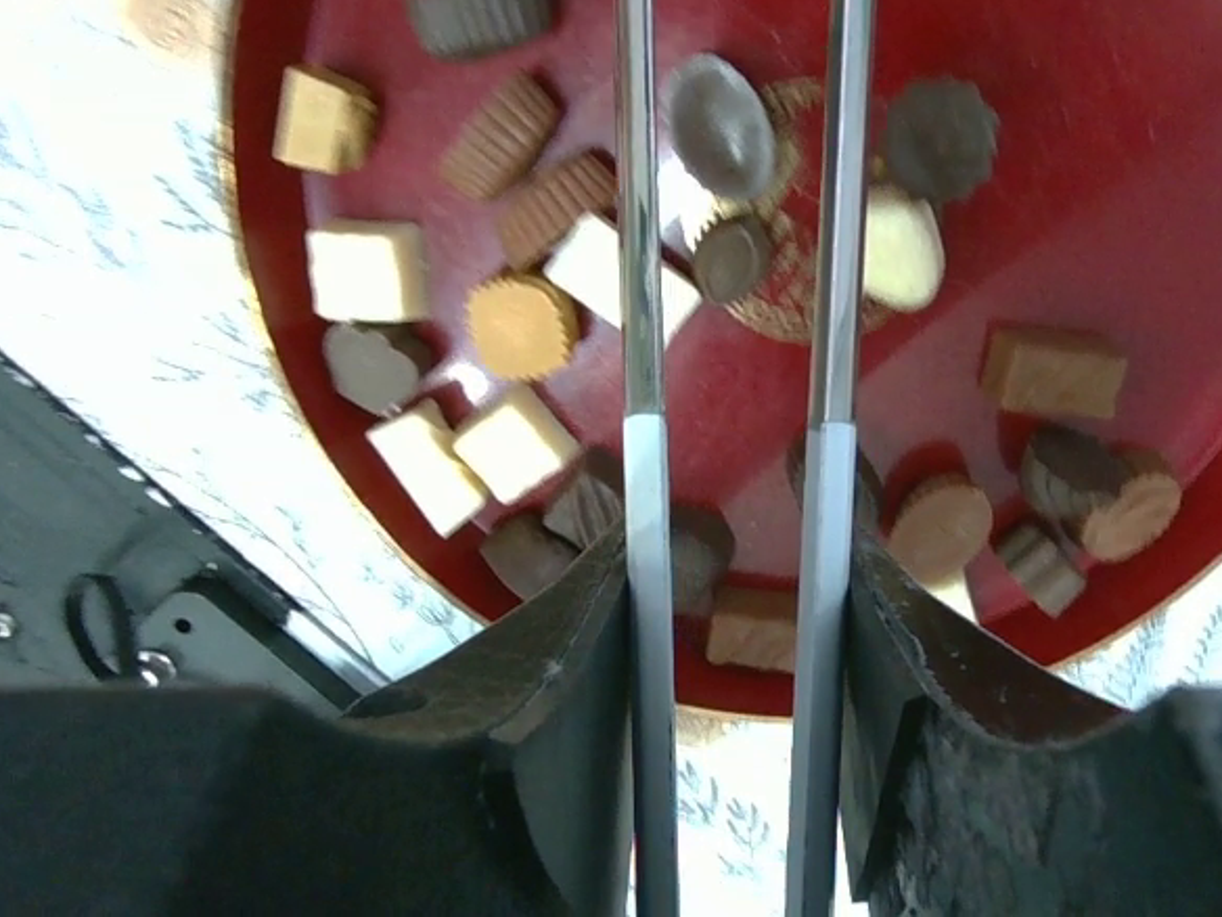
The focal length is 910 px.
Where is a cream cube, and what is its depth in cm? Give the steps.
Location: (413, 440)
Endpoints: (398, 415), (462, 525)
Size in pixels = √((462 − 398)² + (525 − 415)²) = 127 px
Actual size ≈ 3.6 cm
Distance from the camera = focal length × actual size ÷ size in pixels = 910 × 3.6 ÷ 127 = 25.8 cm
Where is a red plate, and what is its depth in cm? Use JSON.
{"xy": [1195, 49], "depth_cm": 23.4}
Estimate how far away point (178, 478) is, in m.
0.284
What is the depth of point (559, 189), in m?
0.226
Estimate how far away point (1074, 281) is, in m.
0.255
